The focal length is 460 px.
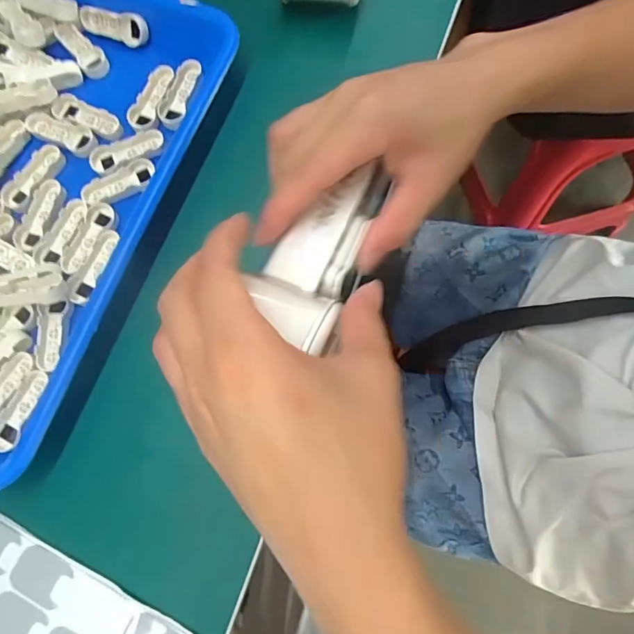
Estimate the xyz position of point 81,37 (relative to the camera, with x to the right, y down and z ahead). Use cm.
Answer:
(-16.8, -19.9, 32.8)

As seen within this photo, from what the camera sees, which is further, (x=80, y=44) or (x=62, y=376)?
(x=80, y=44)

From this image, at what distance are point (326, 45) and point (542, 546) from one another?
16.88 inches

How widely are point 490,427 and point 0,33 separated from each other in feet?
1.62

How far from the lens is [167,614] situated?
255 mm

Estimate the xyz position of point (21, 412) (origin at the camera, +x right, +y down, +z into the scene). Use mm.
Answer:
(-177, 57, 276)

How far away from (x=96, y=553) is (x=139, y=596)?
35 millimetres

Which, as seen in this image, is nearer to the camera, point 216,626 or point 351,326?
point 351,326

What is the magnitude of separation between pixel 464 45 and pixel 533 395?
284 mm

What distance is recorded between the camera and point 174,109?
1.052ft

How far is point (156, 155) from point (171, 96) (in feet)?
0.15

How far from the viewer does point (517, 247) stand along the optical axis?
0.46 m

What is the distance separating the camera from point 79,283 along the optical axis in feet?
0.97

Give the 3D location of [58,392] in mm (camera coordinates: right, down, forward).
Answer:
(-151, 44, 268)

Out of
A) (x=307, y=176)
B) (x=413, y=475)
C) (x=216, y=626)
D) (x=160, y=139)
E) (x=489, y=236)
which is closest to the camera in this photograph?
(x=307, y=176)

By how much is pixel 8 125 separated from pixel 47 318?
0.458 ft

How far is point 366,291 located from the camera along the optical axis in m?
0.21

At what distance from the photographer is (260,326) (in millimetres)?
161

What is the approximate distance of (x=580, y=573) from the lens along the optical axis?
0.39 m

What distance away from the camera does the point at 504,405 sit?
416 mm

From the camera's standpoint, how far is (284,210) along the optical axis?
0.747 feet

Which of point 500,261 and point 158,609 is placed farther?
point 500,261

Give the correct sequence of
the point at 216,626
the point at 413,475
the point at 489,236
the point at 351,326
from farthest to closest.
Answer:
the point at 489,236 > the point at 413,475 > the point at 216,626 > the point at 351,326
